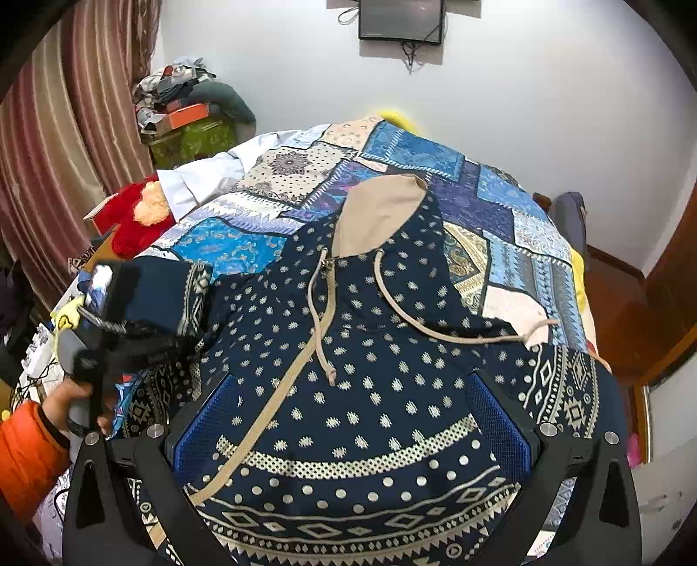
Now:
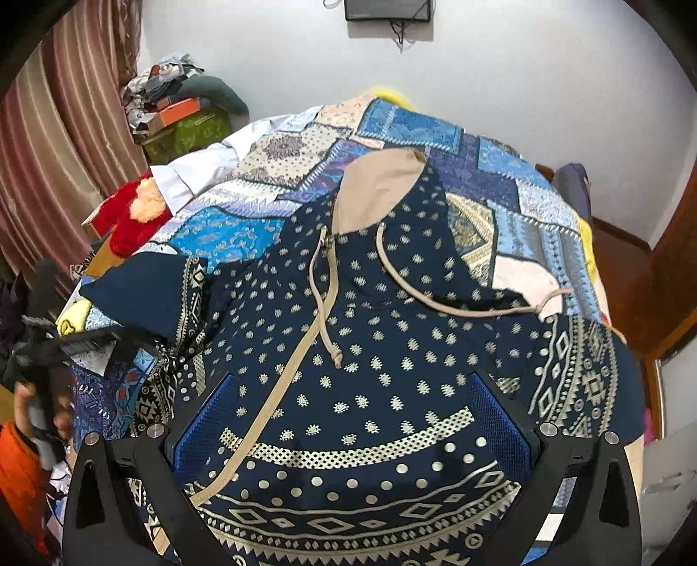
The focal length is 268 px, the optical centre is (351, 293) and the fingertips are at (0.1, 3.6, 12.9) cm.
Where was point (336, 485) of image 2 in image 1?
[326, 494]
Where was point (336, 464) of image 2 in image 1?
[327, 475]
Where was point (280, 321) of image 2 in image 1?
[277, 337]
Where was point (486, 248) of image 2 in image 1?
[479, 278]
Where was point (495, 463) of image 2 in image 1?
[479, 477]
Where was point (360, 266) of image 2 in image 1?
[357, 290]
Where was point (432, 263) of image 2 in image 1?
[426, 290]
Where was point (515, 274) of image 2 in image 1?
[505, 304]
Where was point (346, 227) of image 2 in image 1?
[346, 250]
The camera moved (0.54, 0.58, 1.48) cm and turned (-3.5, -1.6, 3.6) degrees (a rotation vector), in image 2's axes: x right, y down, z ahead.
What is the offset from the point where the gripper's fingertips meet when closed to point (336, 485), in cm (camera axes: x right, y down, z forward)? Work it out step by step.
In image 1: (326, 494)
Lens distortion: too large to triangulate
Depth by eye ≈ 16.2 cm
Right of the camera ≈ -1.1 cm
Down from the camera ≈ 14.3 cm
Offset = (right, down, depth) - fingertips = (-1.1, 14.3, 16.2) - (0.1, 3.6, 12.9) = (-1.2, 10.7, 3.3) cm
Between the fingers? no
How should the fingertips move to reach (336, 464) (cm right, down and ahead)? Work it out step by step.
In image 1: (327, 475)
Lens distortion: too large to triangulate
Depth by eye ≈ 17.7 cm
Right of the camera ≈ -1.1 cm
Down from the camera ≈ 13.2 cm
Offset = (right, down, depth) - fingertips = (-1.1, 13.2, 17.7) - (0.1, 3.6, 12.9) = (-1.2, 9.6, 4.8) cm
Between the fingers? no
